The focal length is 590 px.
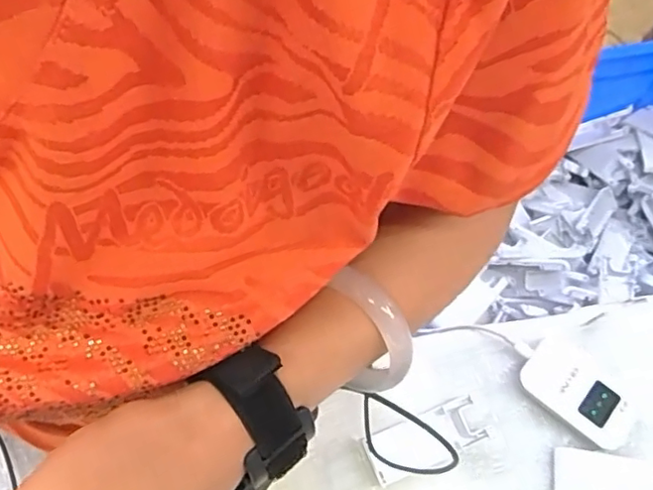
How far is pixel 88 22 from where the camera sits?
0.457 feet

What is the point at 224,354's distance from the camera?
0.706 feet

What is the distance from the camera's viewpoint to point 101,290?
0.679 feet

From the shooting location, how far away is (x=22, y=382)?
20.7cm

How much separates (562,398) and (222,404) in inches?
14.91

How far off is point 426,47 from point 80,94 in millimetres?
91

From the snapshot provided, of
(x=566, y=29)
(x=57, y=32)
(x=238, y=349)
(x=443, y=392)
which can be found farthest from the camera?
(x=443, y=392)

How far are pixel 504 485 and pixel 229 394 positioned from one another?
34.5cm

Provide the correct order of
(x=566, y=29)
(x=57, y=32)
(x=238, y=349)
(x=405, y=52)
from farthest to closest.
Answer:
(x=238, y=349), (x=566, y=29), (x=405, y=52), (x=57, y=32)

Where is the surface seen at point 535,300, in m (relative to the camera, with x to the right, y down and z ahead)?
(0.247, 0.068, 0.713)

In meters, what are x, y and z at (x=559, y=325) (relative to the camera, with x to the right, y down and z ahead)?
(0.209, 0.075, 0.539)

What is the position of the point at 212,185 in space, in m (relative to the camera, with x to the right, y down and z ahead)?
(-0.036, -0.018, 0.186)

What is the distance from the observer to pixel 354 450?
47.0cm

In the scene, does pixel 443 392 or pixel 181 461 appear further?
pixel 443 392

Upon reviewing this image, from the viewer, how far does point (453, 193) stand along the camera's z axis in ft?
0.792

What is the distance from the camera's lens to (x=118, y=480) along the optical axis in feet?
0.625

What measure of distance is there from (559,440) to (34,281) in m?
0.450

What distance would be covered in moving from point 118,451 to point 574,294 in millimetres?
610

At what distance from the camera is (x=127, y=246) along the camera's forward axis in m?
0.199

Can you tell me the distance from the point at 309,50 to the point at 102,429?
0.467 feet

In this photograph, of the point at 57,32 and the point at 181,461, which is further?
the point at 181,461

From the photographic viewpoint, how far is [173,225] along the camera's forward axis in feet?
0.647
